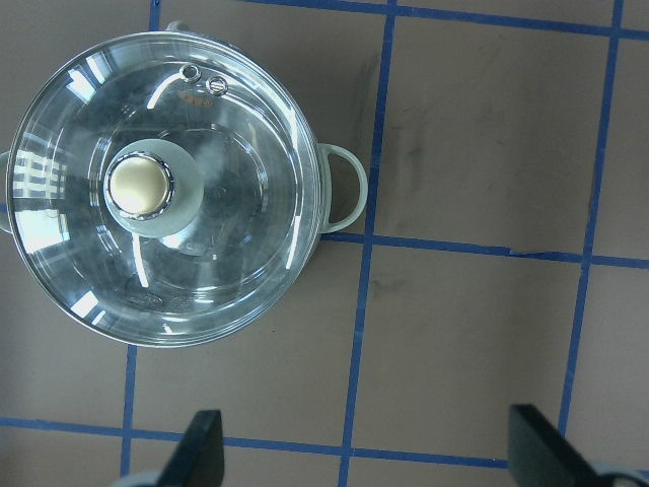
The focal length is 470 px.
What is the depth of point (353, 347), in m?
0.512
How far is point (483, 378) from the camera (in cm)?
51.7
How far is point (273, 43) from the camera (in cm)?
48.4
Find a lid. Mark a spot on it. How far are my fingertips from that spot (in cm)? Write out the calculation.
Where the fingertips would meet: pixel (362, 416), depth ≈ 16.0 cm
Lid: pixel (234, 203), depth ≈ 40.9 cm
Ahead = object depth − fingertip depth = 40.9 − 16.0 = 24.9 cm
Right of the fingertips ≈ -9.5 cm
Down from the fingertips ≈ -9.2 cm
Straight-line distance = √(ahead² + right² + down²) = √(24.9² + (-9.5)² + (-9.2)²) = 28.2 cm
